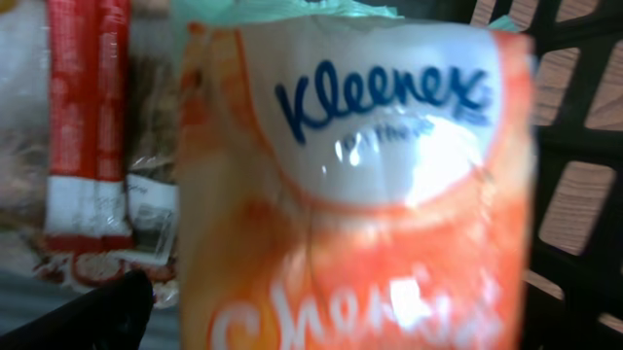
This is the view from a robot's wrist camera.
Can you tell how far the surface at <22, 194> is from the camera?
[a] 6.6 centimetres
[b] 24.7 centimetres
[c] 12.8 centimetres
c
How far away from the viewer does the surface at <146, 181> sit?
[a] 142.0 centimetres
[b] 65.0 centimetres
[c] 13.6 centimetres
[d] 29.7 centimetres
c
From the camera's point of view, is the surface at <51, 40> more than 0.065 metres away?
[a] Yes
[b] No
a
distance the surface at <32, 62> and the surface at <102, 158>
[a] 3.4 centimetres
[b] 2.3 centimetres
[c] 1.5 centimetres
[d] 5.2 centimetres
d
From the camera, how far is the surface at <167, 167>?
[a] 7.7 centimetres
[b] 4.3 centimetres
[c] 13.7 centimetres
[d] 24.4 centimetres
c
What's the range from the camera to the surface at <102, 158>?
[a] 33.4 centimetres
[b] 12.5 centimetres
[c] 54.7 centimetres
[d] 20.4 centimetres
b
